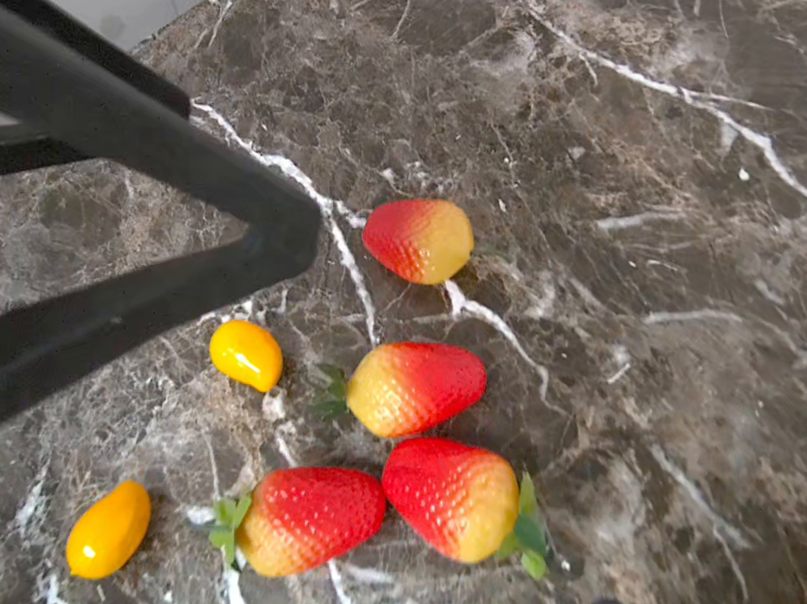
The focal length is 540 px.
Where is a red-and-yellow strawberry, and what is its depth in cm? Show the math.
Position in the image: (419, 240)
Endpoints: (363, 242), (473, 242)
Size in the image = 473 - 363 = 110 px
Physical size: about 5.6 cm
Depth = focal length * physical size / size in the image = 540 * 5.6 / 110 = 27.5 cm
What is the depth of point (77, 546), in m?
0.23
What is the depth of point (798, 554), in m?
0.21
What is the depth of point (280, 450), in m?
0.26
